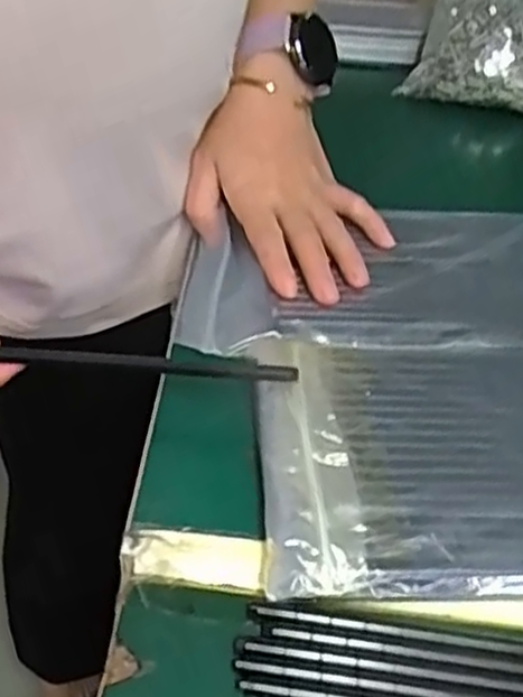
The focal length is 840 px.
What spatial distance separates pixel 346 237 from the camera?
1.642 feet

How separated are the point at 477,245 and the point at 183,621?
1.025ft

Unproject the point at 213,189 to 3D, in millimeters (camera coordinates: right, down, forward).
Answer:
(-30, -98, 529)

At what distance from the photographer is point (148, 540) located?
355mm

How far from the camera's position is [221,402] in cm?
40.7

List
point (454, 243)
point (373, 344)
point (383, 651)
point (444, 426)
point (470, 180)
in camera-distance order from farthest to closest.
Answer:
point (470, 180), point (454, 243), point (373, 344), point (444, 426), point (383, 651)

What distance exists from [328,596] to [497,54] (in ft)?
1.817

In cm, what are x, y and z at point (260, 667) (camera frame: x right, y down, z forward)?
(0.0, 12.1, 31.2)

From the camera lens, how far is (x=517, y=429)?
1.352ft

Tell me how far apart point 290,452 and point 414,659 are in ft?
0.336

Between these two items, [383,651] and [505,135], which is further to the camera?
[505,135]

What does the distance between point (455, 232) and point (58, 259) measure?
0.251 m

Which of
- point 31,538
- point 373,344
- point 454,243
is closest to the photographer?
point 373,344

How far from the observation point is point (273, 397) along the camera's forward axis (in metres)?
0.404

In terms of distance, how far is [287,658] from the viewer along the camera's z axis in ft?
1.033

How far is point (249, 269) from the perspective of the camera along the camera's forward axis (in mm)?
504

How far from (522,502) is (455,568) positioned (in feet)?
0.171

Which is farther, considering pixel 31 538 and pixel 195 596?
pixel 31 538

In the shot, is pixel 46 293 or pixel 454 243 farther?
pixel 454 243

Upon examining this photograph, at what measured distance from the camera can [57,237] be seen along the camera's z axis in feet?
1.416

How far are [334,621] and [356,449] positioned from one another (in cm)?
8.2

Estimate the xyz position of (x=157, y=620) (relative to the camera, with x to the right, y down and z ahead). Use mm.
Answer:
(-41, 108, 326)

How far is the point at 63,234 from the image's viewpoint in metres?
0.432
